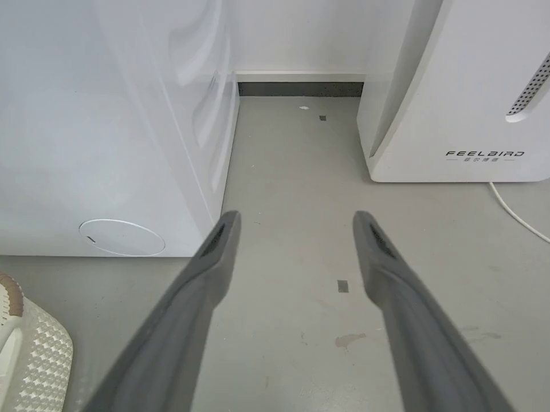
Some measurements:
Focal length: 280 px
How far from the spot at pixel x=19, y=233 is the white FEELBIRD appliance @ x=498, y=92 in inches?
28.2
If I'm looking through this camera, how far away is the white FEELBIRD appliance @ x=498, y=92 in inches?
14.8
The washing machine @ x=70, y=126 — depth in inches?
9.9
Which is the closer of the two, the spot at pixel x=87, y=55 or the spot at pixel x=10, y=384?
spot at pixel x=87, y=55
